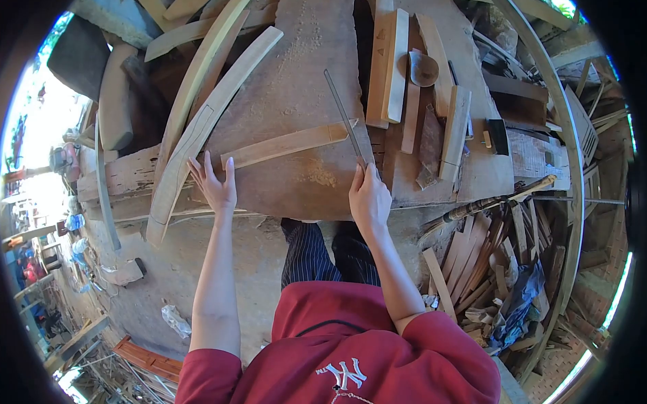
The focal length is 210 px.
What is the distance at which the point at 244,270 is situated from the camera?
1.344 meters

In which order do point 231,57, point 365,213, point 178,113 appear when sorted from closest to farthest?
point 365,213
point 178,113
point 231,57

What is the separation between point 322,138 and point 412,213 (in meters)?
1.114

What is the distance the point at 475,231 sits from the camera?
52.20 inches

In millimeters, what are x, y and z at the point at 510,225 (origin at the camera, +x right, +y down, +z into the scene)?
(1684, 197, 1311)

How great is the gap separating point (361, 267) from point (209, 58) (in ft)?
2.437

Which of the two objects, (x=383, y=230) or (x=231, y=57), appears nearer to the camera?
(x=383, y=230)

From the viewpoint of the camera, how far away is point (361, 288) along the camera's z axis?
48.2 cm

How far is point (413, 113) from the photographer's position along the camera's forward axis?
402 millimetres

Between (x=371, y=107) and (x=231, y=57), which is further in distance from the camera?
(x=231, y=57)

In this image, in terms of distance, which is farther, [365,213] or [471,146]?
[471,146]

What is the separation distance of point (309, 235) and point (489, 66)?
1278 millimetres

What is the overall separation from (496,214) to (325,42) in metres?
1.849

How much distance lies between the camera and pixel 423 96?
0.400 meters

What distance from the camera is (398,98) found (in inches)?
15.28

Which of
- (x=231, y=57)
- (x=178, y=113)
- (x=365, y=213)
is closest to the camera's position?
(x=365, y=213)

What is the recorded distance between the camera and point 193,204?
2.017ft

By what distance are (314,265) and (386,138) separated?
0.382m

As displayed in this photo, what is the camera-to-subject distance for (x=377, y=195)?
1.196 ft

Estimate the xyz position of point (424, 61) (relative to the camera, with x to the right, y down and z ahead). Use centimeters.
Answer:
(24.6, -34.5, 38.2)

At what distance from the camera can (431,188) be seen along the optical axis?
43.5cm

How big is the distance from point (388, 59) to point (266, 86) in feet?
0.960

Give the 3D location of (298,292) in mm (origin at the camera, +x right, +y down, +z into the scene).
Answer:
(-63, 227, 490)
